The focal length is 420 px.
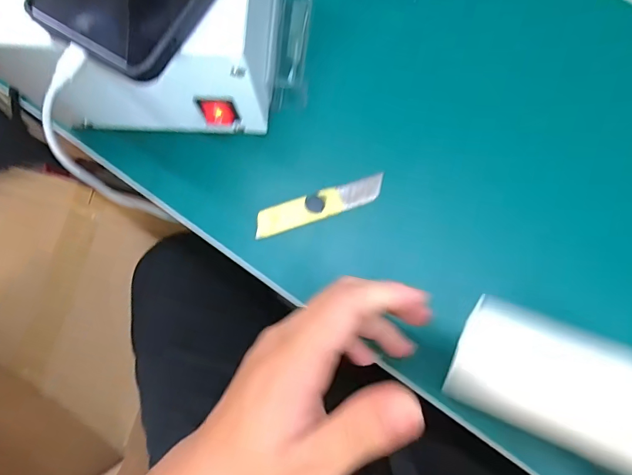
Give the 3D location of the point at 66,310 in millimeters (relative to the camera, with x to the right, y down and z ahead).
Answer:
(-366, 106, 616)

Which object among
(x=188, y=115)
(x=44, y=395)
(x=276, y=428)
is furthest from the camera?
(x=44, y=395)

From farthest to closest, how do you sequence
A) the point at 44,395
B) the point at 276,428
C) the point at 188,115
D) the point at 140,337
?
the point at 44,395, the point at 140,337, the point at 188,115, the point at 276,428

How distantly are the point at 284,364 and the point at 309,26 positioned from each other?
25.8cm

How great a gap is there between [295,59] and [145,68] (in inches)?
5.66

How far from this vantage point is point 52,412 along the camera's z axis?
535 millimetres

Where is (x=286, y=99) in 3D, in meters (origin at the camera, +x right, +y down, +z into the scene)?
(-0.023, -0.107, 0.328)

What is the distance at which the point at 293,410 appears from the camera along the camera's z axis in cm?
17.1

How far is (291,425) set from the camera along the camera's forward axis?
0.558 feet

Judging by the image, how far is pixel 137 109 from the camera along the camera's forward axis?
0.301 meters

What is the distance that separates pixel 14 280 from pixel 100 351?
0.522 feet

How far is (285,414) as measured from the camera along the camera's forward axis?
170 mm

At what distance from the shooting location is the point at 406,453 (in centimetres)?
40.2

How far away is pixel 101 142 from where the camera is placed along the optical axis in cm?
32.6

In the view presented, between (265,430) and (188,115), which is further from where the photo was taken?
(188,115)

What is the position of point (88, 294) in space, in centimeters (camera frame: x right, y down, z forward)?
(-33.9, 8.5, 62.5)

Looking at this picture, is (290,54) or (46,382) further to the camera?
(46,382)

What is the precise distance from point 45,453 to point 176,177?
366 millimetres

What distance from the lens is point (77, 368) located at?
1.966ft

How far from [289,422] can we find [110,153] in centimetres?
25.6

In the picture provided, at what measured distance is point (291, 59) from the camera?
323 millimetres

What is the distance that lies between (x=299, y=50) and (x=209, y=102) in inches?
3.57

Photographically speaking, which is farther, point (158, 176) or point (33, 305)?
point (33, 305)
